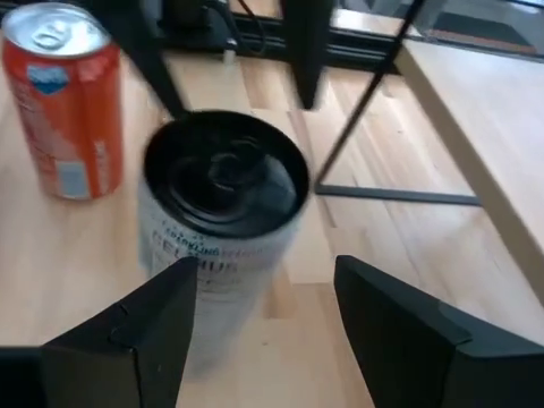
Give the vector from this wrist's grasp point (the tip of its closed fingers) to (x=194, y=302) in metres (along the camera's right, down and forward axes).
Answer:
(-0.021, 0.007, -0.012)

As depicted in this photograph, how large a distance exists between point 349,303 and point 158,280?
0.049 m

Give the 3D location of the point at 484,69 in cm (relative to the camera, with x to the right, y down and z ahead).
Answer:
(13.0, -8.3, 24.1)

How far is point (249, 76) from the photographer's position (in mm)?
432

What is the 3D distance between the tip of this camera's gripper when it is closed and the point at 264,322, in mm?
154

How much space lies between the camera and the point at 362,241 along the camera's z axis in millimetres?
320

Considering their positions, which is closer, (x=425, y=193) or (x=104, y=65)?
(x=104, y=65)

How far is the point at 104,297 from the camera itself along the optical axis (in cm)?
22.9

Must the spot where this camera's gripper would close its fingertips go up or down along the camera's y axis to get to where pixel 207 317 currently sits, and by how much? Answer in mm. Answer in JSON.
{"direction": "down", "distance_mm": 24}

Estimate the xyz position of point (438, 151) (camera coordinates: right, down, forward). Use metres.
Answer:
(0.186, -0.060, 0.436)

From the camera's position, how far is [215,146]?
0.412 feet

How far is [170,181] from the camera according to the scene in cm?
11.2

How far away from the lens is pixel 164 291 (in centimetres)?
7.8

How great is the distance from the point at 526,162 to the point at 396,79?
14.53 inches

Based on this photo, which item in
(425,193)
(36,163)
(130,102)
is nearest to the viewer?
(36,163)

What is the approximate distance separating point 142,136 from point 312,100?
8.48 inches

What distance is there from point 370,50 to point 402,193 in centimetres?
25.4

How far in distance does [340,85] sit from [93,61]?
1.117 feet

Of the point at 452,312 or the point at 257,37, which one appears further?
the point at 257,37

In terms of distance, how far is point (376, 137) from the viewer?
0.421 m

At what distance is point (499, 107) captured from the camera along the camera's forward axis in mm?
214

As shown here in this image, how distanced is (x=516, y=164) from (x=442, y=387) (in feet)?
0.506

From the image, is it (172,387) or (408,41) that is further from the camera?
(408,41)

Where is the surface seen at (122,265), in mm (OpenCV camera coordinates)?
(-104, 43, 246)

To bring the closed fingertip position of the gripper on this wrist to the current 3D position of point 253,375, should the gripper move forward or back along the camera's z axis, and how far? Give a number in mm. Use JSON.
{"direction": "forward", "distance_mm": 117}

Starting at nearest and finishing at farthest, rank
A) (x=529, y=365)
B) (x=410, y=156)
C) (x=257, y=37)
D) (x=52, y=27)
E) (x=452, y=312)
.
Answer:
(x=529, y=365) < (x=452, y=312) < (x=52, y=27) < (x=410, y=156) < (x=257, y=37)

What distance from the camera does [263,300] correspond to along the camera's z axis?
260 mm
